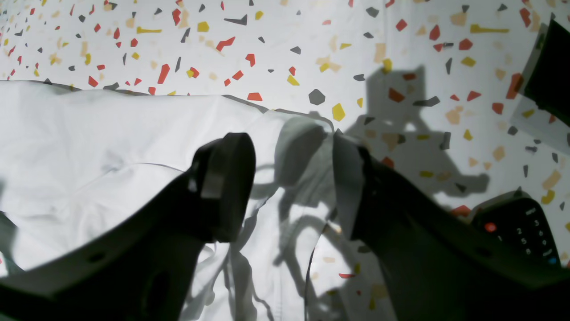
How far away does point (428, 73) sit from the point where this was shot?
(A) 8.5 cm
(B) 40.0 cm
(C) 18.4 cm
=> C
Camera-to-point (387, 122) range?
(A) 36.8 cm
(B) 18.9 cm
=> B
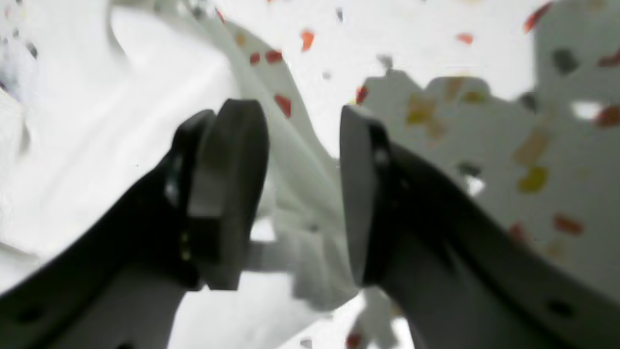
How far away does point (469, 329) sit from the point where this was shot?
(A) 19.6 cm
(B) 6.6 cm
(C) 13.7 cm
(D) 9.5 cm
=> B
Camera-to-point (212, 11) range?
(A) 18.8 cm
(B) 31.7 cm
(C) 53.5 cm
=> B
